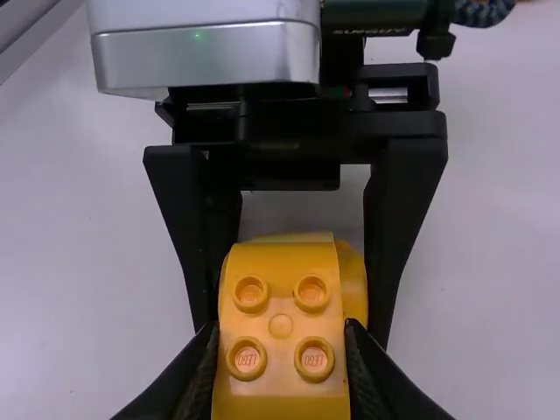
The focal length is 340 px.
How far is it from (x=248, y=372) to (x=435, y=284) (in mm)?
107

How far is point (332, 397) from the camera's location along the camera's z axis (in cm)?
8.2

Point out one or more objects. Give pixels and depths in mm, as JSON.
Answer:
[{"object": "dark green cylinder", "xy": [377, 15], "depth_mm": 78}, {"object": "yellow block", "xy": [281, 381], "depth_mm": 84}]

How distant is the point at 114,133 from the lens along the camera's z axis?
0.772ft

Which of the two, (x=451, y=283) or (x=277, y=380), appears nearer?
(x=277, y=380)

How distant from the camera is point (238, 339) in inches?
3.37

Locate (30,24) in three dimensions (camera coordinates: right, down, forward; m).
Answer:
(-0.234, -0.177, 0.318)

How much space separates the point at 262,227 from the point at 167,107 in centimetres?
8.1

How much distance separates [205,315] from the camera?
0.405ft

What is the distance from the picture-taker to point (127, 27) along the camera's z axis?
6.0 centimetres

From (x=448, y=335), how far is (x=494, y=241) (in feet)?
0.19

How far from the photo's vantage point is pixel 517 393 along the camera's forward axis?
5.05 inches

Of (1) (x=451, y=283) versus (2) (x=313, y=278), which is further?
(1) (x=451, y=283)

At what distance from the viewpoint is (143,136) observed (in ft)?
0.76

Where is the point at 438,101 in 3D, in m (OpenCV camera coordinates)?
(0.052, -0.037, 0.112)

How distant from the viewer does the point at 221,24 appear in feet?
0.19

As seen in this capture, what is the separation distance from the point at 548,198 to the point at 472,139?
5.5 cm

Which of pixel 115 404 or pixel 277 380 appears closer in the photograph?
pixel 277 380
